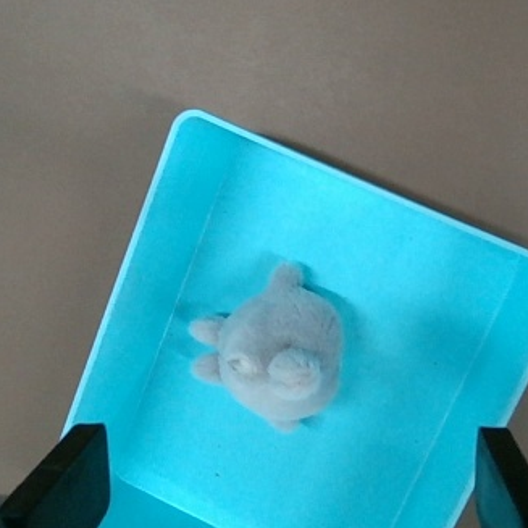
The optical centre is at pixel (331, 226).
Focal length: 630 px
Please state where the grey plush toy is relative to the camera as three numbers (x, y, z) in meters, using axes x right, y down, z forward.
(-0.031, 0.072, 0.395)

